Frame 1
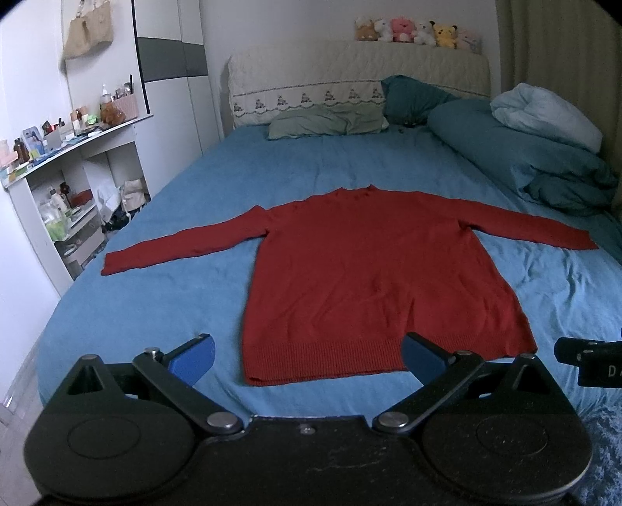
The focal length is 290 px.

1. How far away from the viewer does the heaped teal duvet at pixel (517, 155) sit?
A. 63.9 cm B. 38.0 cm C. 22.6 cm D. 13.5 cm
A.
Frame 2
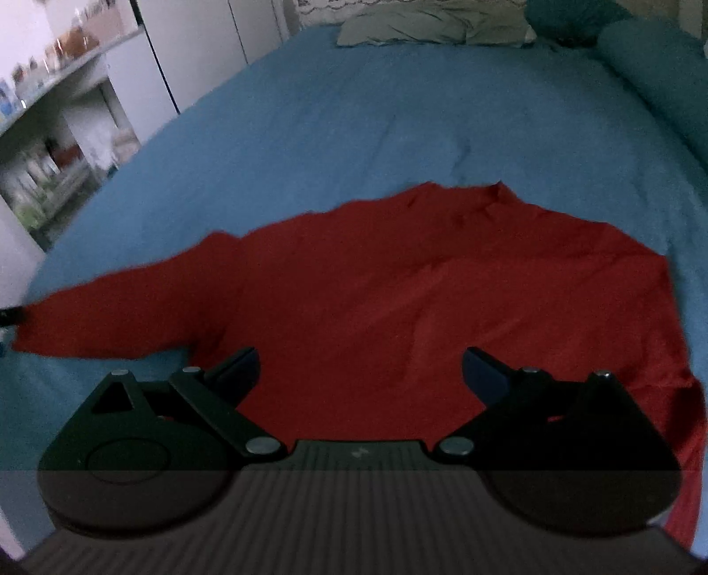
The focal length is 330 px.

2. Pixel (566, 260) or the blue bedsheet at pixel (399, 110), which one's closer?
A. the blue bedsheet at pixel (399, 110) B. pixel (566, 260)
B.
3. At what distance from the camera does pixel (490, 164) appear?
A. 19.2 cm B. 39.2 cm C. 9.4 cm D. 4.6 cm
B.
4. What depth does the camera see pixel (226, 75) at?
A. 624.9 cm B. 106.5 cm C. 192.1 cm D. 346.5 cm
B.
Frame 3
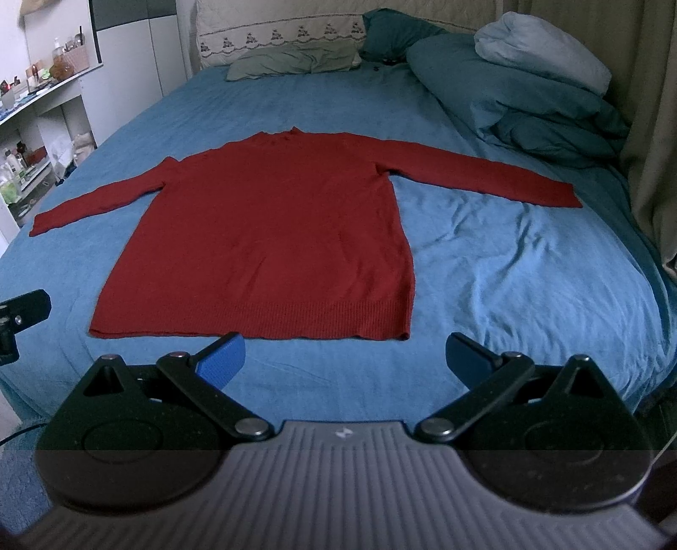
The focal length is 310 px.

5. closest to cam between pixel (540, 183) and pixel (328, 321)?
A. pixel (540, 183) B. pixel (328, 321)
B.
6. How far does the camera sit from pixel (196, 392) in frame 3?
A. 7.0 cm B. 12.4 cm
A.
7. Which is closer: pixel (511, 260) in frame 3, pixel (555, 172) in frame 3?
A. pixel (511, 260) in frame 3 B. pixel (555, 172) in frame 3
A.
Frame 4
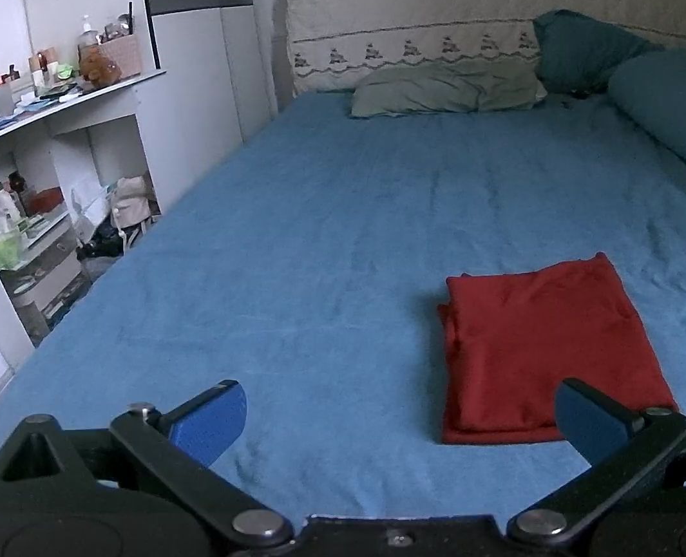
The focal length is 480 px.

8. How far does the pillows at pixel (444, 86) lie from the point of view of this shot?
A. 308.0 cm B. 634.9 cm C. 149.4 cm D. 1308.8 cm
C.
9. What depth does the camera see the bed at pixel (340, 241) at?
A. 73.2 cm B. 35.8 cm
A.
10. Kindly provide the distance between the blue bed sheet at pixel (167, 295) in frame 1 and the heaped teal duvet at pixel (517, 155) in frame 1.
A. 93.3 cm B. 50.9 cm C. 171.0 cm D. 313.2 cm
A.
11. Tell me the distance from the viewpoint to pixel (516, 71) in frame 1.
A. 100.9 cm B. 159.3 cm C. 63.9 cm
A.
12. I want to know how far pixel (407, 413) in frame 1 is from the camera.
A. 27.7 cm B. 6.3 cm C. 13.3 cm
B.
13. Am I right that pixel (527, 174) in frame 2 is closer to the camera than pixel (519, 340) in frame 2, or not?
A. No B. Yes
A.
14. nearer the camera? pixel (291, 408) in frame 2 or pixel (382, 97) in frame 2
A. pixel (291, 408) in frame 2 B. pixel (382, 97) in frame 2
A.
